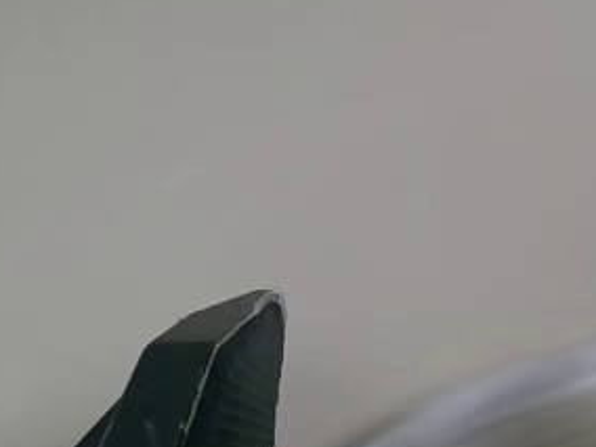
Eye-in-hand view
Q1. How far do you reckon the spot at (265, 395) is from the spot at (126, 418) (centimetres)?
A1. 2.5 cm

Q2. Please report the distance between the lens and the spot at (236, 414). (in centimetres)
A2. 8.0 cm

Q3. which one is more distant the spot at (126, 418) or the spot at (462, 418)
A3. the spot at (462, 418)

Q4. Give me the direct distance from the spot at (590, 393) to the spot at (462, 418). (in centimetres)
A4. 2.1 cm

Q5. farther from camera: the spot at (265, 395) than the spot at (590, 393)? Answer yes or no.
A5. no

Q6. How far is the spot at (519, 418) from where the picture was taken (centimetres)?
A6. 13.1 cm

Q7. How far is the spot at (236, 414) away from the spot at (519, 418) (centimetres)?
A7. 6.7 cm

